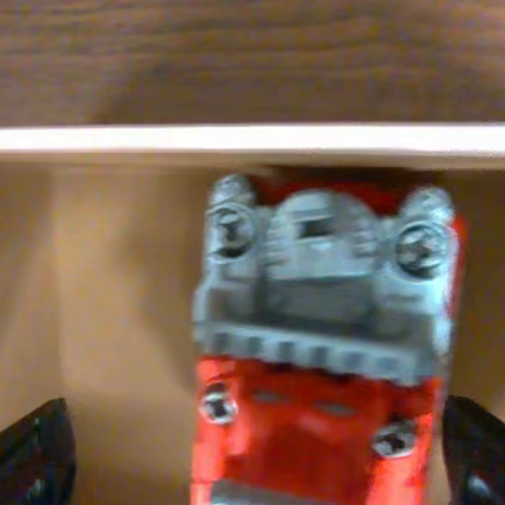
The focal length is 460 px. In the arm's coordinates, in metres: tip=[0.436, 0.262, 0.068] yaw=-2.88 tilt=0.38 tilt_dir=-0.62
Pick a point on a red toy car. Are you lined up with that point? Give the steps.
Red toy car: pixel (323, 355)
Where the gripper would land: (259, 396)
Offset right in the image: about 0.015 m
Offset up in the image: about 0.012 m
Image right, in the arm's axes = (cos(yaw), sin(yaw)) = (cos(-2.88), sin(-2.88)) = (-0.966, -0.259)
Image up, in the arm's axes = (-sin(yaw), cos(yaw)) = (0.259, -0.966)
Move = offset right * image right + offset up * image up = 0.015 * (-0.966, -0.259) + 0.012 * (0.259, -0.966) = (-0.011, -0.015) m
Target = tip + move = (0.436, 0.262) + (-0.011, -0.015) = (0.425, 0.247) m
Length of the move = sqrt((-0.011)^2 + (-0.015)^2) = 0.019 m
Lined up (within 0.02 m)? 0.019 < 0.02, so yes
